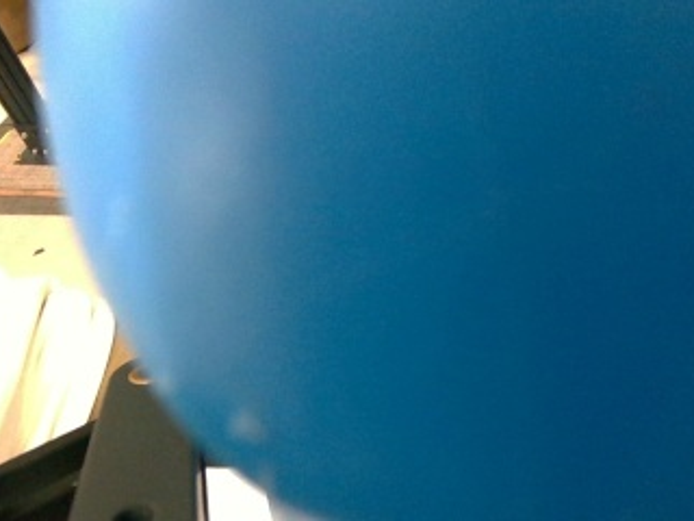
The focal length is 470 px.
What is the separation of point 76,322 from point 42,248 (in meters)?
1.069

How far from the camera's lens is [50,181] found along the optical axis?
4.681 feet

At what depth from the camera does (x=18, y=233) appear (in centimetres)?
129.5

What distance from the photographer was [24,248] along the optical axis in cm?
125.7

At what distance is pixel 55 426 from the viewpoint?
0.319 metres

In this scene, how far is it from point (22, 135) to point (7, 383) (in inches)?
59.30

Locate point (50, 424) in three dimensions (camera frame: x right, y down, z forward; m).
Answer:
(-0.199, 0.110, 0.317)

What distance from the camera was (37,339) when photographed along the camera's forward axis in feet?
1.116

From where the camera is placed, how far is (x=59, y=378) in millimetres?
335

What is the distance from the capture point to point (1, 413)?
0.941ft

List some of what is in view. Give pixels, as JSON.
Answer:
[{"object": "blue bottle", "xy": [458, 250]}]

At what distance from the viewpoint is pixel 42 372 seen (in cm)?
33.0

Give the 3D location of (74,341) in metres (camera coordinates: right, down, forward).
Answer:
(-0.206, 0.062, 0.358)
